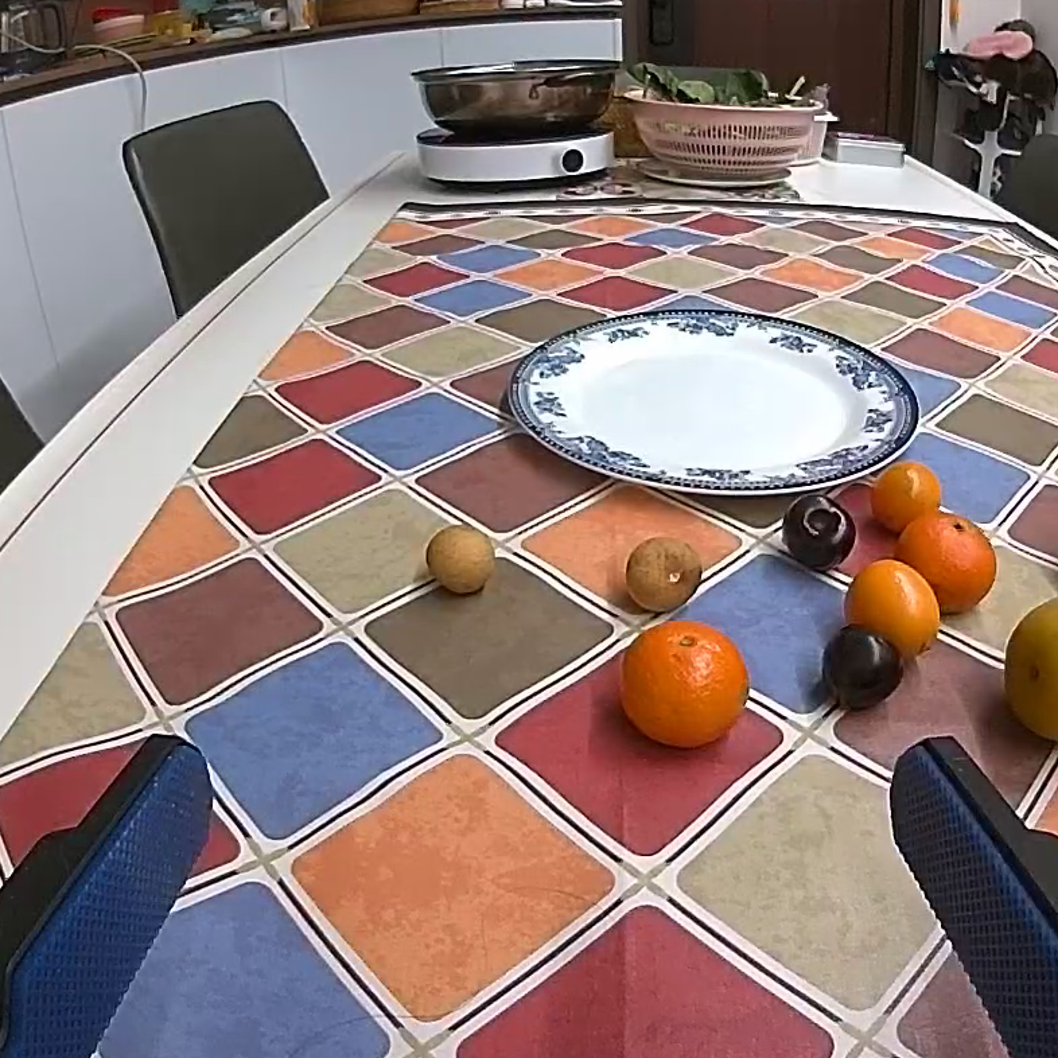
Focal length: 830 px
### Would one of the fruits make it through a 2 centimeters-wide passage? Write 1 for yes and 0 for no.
0

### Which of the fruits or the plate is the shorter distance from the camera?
the fruits

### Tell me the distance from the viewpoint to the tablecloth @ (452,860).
~21.8 centimeters

